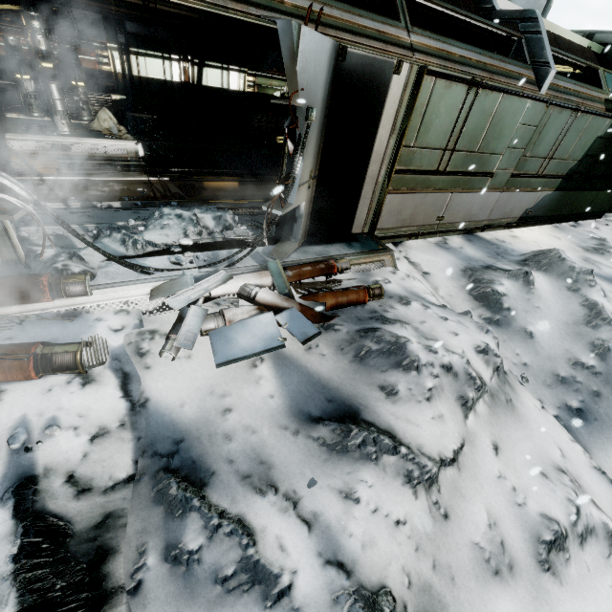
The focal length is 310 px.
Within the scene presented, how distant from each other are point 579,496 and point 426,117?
5.48 m

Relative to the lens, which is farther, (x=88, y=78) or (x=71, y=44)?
(x=88, y=78)

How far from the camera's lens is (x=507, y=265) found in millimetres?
6363

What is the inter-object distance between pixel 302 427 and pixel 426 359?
155cm

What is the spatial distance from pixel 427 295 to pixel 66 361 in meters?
4.81

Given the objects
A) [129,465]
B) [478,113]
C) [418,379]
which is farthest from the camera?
[478,113]

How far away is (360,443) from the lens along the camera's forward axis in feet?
8.73

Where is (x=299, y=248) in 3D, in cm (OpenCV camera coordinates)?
(-11, -98, 519)

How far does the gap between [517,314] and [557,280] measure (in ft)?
4.64

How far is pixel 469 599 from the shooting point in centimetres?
249

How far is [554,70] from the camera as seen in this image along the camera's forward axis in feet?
20.0

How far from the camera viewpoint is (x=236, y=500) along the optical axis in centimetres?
236

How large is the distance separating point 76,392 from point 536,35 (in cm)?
975

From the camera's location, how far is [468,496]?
114 inches

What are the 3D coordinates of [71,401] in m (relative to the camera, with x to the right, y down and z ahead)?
(-2.06, 0.83, 2.68)

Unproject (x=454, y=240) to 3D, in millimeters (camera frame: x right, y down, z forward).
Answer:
(3506, -1544, 7215)

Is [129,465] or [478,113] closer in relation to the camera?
[129,465]

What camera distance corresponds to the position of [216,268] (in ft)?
14.1

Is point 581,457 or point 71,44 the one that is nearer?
point 581,457

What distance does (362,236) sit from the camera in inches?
236

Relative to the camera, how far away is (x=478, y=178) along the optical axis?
6.54 m

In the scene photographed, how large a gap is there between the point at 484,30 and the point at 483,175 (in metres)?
3.01

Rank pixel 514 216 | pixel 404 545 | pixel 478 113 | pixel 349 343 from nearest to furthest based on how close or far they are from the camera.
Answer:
pixel 404 545 < pixel 349 343 < pixel 478 113 < pixel 514 216
